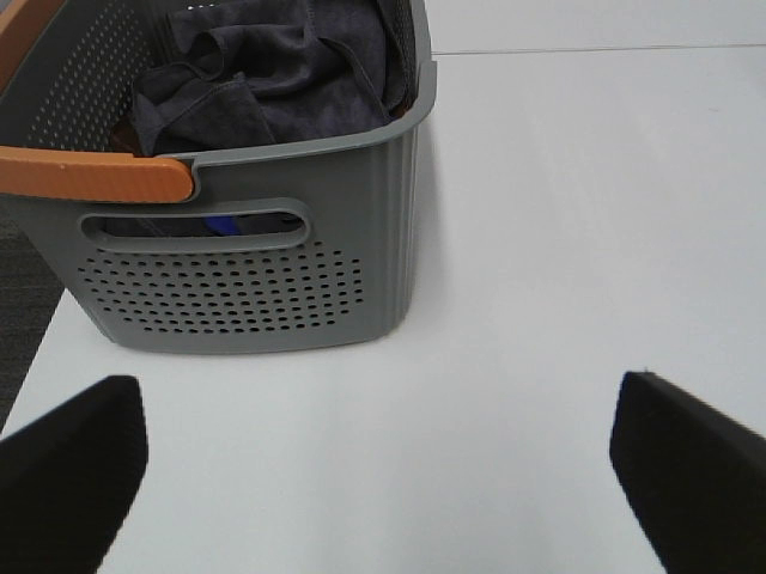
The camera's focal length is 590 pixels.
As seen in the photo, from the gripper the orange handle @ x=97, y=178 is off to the left.
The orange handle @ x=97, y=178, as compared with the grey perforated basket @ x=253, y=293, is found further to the left in the image.
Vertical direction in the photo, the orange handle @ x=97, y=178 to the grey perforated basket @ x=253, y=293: down.
